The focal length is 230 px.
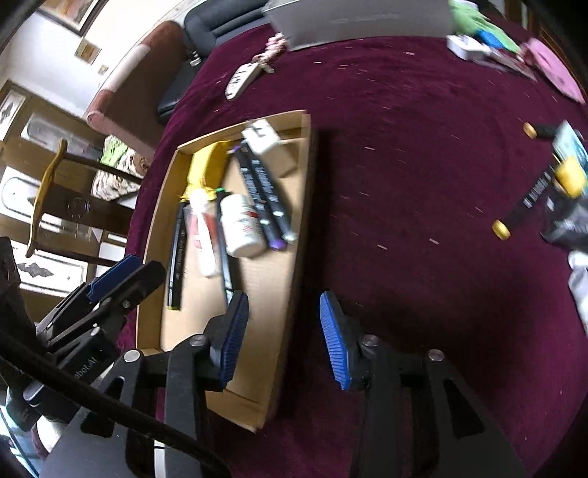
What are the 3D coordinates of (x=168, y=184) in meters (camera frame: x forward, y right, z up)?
(0.283, -0.164, 0.082)

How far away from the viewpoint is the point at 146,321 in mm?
252

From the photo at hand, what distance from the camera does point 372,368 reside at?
6.7cm

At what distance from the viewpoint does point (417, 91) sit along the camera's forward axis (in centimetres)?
18.5

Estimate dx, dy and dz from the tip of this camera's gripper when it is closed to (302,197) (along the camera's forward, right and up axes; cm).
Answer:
(5.2, 1.3, 7.3)

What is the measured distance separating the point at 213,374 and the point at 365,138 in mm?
231

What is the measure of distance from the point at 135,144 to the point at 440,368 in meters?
1.498

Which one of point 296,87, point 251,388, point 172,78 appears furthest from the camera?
point 172,78

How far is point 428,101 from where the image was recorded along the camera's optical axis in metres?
0.178

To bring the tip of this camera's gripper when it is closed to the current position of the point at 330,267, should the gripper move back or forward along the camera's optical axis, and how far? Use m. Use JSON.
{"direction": "forward", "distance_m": 0.063}

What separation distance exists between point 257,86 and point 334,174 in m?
0.226

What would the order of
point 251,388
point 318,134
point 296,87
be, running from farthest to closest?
point 296,87 > point 318,134 > point 251,388

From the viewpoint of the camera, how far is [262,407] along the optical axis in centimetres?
14.9

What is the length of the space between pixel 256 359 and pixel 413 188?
0.215 meters

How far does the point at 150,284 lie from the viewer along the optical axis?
12.4 cm

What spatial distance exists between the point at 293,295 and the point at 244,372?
4.05 inches

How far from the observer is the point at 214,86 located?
34.9 cm

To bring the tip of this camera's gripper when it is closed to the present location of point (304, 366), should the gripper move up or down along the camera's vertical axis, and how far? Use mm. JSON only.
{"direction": "down", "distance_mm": 73}

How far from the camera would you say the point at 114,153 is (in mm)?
1555

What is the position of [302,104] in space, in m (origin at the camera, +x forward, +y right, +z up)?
(0.250, 0.023, 0.174)

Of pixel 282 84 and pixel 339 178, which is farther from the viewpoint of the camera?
pixel 282 84

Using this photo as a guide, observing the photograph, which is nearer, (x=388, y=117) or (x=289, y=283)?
(x=289, y=283)

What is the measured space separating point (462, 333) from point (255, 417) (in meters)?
0.191

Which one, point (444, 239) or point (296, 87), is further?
point (296, 87)

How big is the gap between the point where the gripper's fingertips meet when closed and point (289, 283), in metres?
0.038

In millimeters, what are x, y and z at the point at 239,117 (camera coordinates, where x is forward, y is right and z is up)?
(298, -68, 186)

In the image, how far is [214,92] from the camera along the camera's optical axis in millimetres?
333
